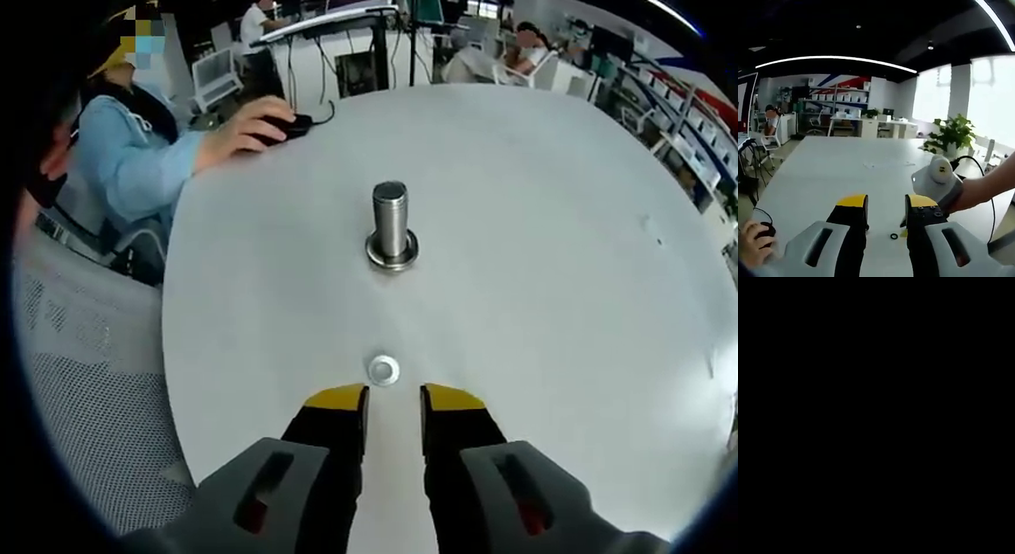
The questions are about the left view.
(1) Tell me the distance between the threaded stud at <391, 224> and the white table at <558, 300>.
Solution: 14.4 centimeters
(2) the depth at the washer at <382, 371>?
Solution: 14.6 centimeters
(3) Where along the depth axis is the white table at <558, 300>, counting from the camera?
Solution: 15.2 centimeters
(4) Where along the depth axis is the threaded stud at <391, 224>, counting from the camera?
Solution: 13.9 centimeters
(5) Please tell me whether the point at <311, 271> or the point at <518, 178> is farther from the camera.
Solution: The point at <518, 178>
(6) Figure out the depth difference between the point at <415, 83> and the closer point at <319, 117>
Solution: 128.3 centimeters
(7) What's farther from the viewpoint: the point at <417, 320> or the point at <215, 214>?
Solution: The point at <215, 214>
